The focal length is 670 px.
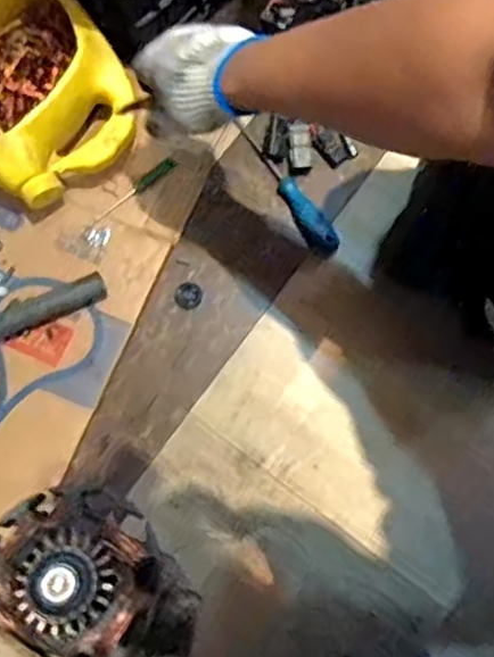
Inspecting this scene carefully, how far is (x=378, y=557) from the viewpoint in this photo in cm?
69.3

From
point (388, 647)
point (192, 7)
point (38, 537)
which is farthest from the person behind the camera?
point (192, 7)

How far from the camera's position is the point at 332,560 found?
0.694 m

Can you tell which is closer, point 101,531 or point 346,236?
point 101,531

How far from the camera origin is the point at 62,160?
0.701 metres

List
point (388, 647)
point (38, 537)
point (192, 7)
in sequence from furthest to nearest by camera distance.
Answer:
point (192, 7) → point (388, 647) → point (38, 537)

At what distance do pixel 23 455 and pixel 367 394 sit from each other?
0.366m

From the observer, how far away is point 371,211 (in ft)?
2.397

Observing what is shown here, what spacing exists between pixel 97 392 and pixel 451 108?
20.15 inches

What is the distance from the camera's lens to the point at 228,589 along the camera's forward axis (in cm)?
69.6

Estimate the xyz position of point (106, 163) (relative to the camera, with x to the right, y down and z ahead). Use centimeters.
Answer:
(-14.6, -17.4, 70.5)

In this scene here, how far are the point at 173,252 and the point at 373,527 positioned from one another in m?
0.358

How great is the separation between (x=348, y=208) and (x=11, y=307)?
0.377m

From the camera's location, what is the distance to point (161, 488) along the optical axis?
717 millimetres

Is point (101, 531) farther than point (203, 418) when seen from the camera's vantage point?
No

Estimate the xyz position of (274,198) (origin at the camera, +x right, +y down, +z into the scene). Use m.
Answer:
(0.032, -0.148, 0.755)

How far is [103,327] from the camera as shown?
737 millimetres

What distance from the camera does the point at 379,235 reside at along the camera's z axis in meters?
0.730

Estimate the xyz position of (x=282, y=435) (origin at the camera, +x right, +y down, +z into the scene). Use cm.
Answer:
(3.9, 11.1, 71.9)

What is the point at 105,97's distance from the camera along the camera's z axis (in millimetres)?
714

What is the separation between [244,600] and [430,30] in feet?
1.860

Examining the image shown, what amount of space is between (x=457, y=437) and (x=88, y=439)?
38.5cm
